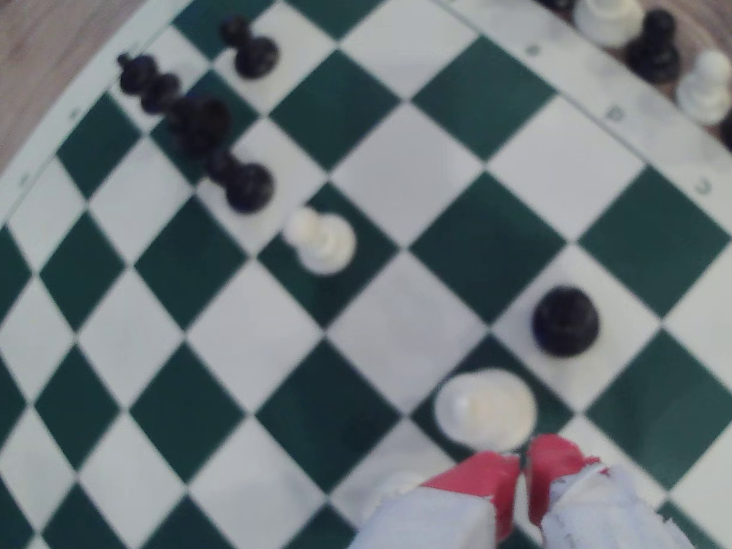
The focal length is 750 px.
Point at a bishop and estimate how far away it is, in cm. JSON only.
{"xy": [564, 321], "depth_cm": 19.8}
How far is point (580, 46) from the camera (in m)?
0.23
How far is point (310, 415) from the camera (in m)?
0.22
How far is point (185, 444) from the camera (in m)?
0.23
